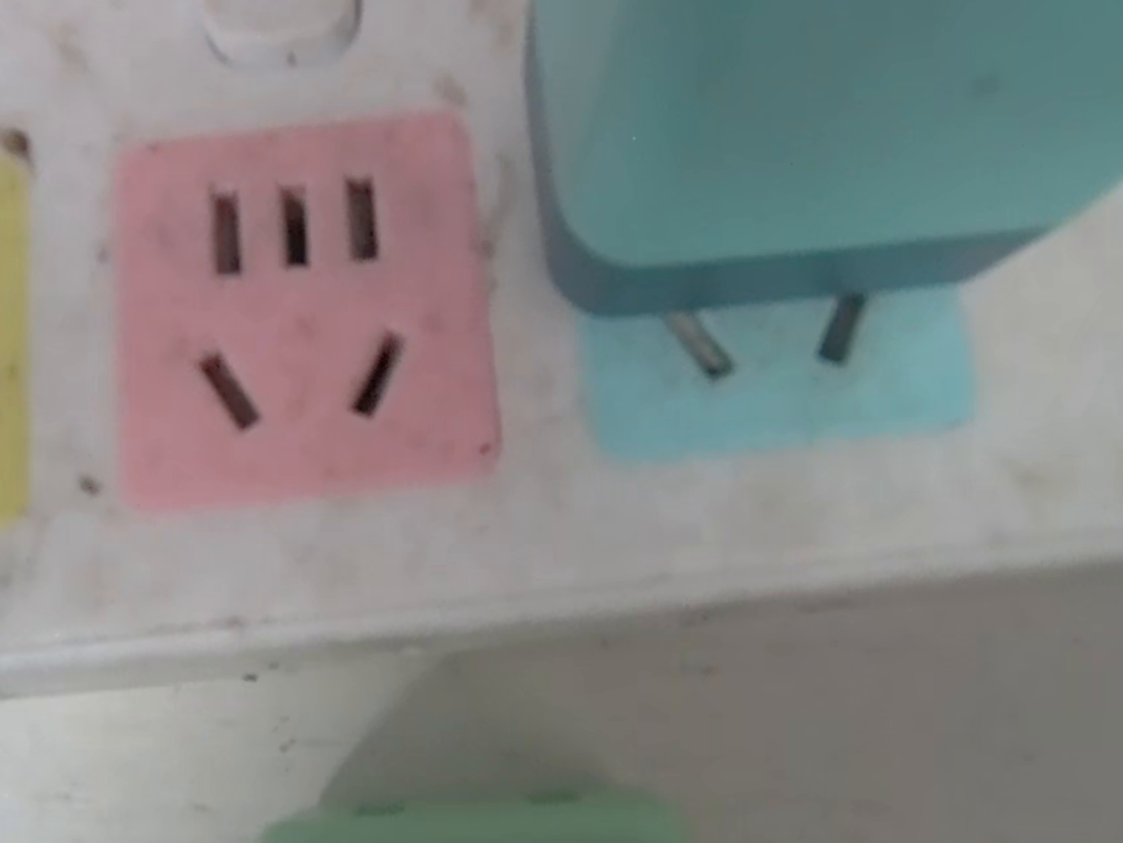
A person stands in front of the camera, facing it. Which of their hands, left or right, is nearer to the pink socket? right
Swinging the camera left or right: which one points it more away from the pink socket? right
